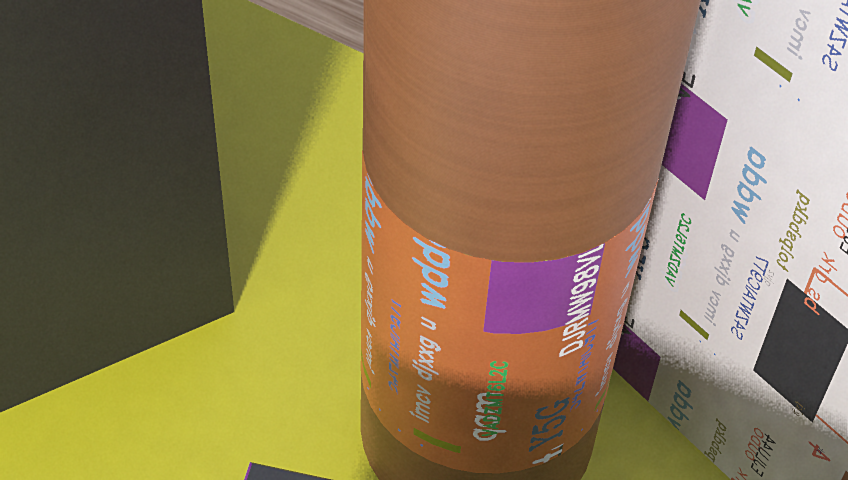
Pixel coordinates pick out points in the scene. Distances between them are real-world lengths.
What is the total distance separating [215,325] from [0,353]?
0.287 ft

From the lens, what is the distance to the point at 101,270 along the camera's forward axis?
530 millimetres

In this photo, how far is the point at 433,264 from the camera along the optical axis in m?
0.424

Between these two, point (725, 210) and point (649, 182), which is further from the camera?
point (725, 210)

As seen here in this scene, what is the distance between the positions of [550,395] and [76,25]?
0.606ft

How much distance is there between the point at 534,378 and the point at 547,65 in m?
0.135

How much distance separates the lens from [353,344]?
582mm

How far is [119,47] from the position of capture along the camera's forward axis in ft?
1.506

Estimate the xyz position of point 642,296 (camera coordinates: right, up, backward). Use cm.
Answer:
(7.8, -2.0, -53.6)

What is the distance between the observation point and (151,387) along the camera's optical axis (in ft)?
1.859

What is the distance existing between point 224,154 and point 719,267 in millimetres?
243

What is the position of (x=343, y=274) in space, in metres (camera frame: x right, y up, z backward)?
(-0.033, -0.014, -0.604)

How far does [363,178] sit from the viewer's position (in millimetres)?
443

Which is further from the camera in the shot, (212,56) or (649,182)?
(212,56)

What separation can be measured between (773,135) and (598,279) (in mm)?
66

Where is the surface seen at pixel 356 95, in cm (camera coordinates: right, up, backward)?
(-3.0, 6.5, -66.8)

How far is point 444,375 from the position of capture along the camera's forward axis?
463mm

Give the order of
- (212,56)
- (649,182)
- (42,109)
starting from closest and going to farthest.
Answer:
(649,182) < (42,109) < (212,56)

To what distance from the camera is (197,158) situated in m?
0.514

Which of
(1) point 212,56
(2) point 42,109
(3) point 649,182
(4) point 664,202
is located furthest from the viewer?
(1) point 212,56

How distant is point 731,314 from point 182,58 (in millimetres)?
199

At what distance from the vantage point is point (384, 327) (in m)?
0.469
